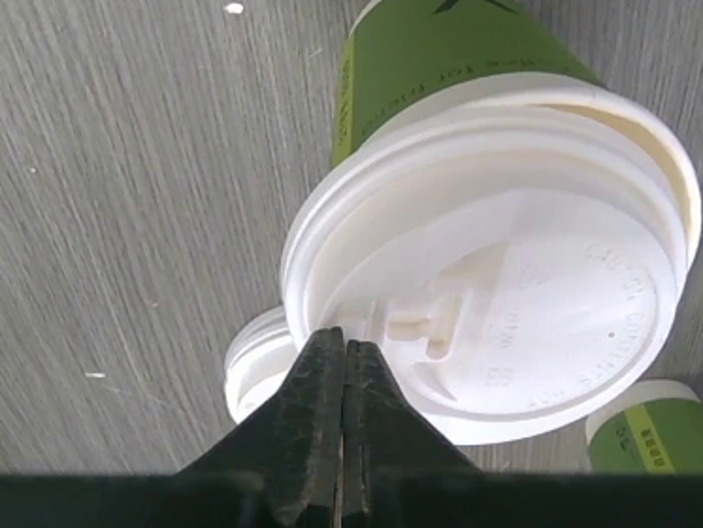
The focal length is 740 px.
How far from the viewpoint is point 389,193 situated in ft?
0.454

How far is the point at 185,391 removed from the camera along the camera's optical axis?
0.351 m

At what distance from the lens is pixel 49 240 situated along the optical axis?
11.35 inches

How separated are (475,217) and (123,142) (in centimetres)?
17.0

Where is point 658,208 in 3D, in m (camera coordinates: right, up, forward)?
(0.059, 0.011, 0.142)

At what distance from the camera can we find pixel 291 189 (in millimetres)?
281

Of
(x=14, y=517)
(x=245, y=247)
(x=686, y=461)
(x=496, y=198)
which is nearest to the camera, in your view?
(x=14, y=517)

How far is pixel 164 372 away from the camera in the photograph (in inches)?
13.44

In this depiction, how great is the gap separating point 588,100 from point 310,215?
58 millimetres

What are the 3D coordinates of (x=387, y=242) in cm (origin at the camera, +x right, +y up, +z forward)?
(0.7, 0.4, 13.6)

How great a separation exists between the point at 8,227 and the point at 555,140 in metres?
0.225

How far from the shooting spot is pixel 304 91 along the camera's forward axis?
255 mm

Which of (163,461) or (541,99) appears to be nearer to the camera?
(541,99)

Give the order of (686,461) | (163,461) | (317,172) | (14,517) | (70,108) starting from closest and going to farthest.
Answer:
1. (14,517)
2. (70,108)
3. (317,172)
4. (686,461)
5. (163,461)

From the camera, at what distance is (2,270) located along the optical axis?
0.973ft

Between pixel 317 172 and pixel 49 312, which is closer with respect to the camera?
pixel 317 172

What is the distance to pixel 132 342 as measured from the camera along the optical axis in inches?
12.92

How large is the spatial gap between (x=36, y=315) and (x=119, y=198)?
0.245 ft

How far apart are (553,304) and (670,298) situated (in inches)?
0.94

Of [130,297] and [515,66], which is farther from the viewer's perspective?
[130,297]

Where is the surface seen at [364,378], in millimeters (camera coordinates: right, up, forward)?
(2, -17, 113)

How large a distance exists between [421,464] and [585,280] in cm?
7.5

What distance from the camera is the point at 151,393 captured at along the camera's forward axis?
351 mm
